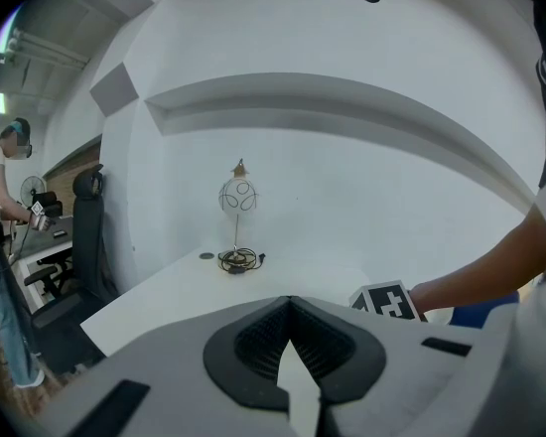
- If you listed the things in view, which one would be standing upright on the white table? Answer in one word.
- Lamp
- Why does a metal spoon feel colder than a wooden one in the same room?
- Metal conducts heat away from your hand faster than wood does.
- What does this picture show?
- It shows a gripper's wide-angle view of a white table in a work room, with a round-topped lamp on the table and people at either side.
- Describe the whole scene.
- A white table stands against a white wall, with a globe-topped lamp and a coiled dark cable on it. A person's arm reaches in from the right near a block with a black-and-white pattern, and a dark gripper is in the foreground. On the left there is a black office chair, a fan and another person standing by a desk.
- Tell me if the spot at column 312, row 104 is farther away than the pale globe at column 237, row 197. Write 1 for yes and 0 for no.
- 1
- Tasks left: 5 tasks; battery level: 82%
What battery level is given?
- 82%
